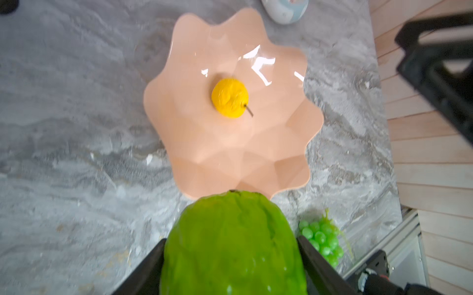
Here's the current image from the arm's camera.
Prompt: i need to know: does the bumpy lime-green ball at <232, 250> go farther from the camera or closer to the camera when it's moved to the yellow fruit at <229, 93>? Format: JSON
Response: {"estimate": "farther"}

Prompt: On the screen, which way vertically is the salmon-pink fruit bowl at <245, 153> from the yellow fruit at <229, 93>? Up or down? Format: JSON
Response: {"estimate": "down"}

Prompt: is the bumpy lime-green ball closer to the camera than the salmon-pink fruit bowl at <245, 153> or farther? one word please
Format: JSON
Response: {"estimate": "closer"}

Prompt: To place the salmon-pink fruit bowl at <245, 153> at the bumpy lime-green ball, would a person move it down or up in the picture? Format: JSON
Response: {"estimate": "down"}

